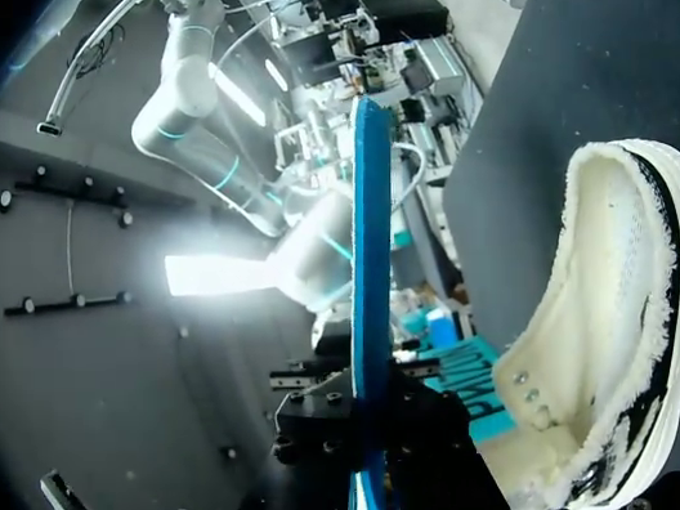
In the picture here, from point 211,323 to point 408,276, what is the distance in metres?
2.33

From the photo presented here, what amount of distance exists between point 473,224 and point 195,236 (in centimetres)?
325.6

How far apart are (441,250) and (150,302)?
102.34 inches

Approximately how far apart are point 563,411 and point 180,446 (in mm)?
3043

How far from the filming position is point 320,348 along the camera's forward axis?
222mm

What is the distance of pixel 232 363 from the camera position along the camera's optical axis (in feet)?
10.07

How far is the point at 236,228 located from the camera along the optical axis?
3.77 metres

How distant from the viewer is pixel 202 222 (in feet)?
10.30

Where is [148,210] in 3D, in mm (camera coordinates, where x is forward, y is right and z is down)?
(2356, -2052, -500)

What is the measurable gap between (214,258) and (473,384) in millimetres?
2505

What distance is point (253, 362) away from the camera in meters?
3.45

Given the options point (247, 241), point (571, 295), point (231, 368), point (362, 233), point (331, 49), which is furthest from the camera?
point (247, 241)

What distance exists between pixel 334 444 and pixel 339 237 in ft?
0.97

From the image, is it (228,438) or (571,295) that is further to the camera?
(228,438)

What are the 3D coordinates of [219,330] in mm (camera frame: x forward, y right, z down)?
(3045, -1507, 896)

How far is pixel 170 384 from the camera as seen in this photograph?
2099 millimetres

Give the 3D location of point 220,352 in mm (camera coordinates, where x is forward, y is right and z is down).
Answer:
(2949, -1480, 1147)

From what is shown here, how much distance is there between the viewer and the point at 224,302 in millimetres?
3271

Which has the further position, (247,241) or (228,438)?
(247,241)

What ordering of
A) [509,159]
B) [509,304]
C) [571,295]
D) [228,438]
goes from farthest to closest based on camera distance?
[228,438] > [509,304] > [509,159] > [571,295]

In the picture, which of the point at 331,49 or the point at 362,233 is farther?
the point at 331,49

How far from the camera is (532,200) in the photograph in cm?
20.5

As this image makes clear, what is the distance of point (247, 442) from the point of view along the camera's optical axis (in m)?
2.73
